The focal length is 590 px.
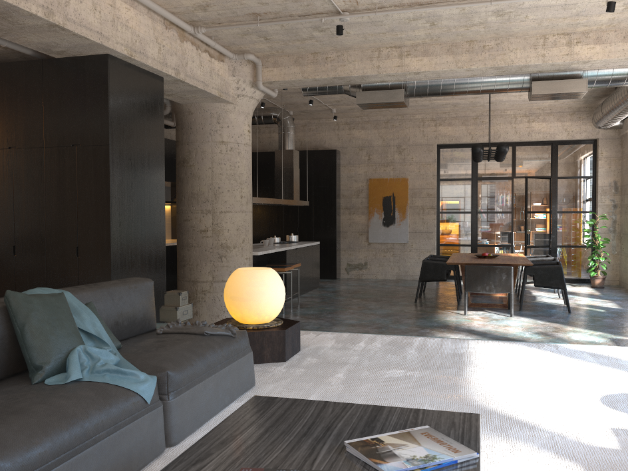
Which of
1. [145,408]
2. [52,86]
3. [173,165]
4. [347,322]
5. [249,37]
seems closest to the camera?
[145,408]

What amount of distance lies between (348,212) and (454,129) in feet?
10.1

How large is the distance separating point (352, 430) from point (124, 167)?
4.45m

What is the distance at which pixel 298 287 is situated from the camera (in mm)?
9927

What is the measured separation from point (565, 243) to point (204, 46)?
9.32 metres

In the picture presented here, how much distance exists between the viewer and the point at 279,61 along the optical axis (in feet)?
26.1

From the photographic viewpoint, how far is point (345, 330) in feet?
25.3

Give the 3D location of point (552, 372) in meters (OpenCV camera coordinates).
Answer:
(1.58, 0.91, 3.90)

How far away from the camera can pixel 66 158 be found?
18.6ft

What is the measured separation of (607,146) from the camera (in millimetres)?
12418

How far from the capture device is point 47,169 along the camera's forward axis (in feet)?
18.9

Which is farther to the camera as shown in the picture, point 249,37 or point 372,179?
point 372,179

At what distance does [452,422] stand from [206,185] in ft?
20.9

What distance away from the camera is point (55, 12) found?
465 cm

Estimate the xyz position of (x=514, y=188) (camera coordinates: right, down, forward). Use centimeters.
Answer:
(654, -153, 1915)

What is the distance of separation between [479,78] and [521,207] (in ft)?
39.6

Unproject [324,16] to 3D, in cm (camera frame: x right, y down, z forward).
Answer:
(12, -229, 617)

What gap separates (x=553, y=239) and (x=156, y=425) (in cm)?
1203

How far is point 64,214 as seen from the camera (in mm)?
5710

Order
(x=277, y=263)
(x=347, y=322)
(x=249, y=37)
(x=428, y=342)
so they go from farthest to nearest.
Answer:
(x=277, y=263), (x=347, y=322), (x=249, y=37), (x=428, y=342)

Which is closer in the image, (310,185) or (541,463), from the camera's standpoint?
(541,463)

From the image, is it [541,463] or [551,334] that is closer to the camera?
[541,463]

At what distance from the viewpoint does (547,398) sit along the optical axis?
3349 millimetres
